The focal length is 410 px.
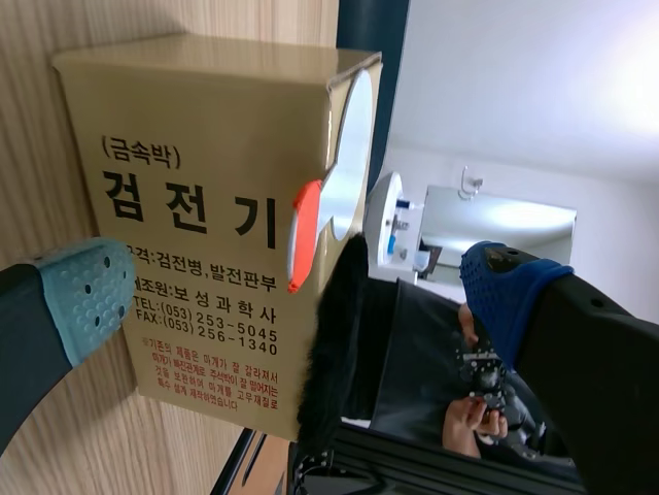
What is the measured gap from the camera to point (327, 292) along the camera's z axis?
167mm

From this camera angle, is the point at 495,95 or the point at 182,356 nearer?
the point at 182,356

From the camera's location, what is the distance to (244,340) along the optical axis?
0.589 feet

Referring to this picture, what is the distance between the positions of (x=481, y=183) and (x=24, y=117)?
265.0cm

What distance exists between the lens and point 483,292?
0.103 meters

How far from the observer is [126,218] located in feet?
0.530

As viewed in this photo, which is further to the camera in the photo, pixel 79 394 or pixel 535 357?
pixel 79 394

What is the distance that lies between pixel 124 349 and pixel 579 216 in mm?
2711

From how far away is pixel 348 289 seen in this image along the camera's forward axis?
0.181 m

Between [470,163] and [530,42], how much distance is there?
3.630 ft

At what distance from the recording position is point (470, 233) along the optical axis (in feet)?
9.336

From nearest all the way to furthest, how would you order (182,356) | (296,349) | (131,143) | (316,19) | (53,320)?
(53,320)
(131,143)
(296,349)
(182,356)
(316,19)

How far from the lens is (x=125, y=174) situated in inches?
5.95

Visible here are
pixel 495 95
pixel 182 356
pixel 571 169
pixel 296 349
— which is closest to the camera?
pixel 296 349

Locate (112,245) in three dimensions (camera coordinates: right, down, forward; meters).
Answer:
(-0.053, 0.000, 0.096)

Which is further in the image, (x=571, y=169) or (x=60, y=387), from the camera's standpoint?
(x=571, y=169)

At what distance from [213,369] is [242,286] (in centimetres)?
5.9

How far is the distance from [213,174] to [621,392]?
127mm

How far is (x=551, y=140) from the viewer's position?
212.7 centimetres

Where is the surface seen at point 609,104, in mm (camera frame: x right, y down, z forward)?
(1192, -611, 1735)

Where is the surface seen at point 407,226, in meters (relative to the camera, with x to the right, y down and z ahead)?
(0.457, -0.118, 2.581)

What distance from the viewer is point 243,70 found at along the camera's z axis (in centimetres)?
12.5
